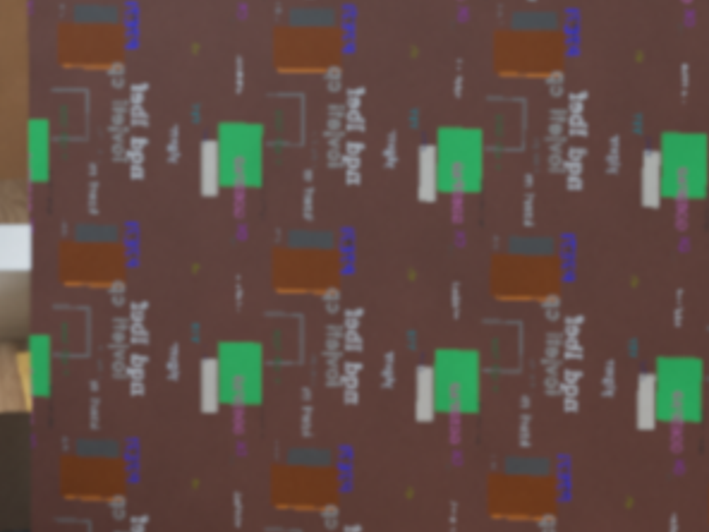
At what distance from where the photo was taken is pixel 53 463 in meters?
0.470

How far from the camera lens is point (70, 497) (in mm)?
470

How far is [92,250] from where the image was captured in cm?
46.1

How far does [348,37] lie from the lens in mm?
441

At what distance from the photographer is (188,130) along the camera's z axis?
45.2 centimetres

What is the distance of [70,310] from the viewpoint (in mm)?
464
